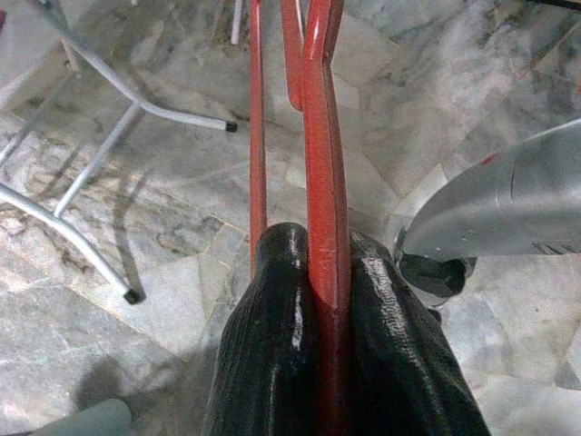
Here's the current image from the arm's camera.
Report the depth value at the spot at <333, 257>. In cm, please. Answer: 7.2
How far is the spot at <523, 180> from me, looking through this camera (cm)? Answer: 27.7
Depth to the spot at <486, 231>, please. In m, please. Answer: 0.321
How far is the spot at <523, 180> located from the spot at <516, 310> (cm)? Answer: 63.5
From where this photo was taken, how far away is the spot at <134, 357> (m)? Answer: 0.771
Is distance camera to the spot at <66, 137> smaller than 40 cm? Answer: No.
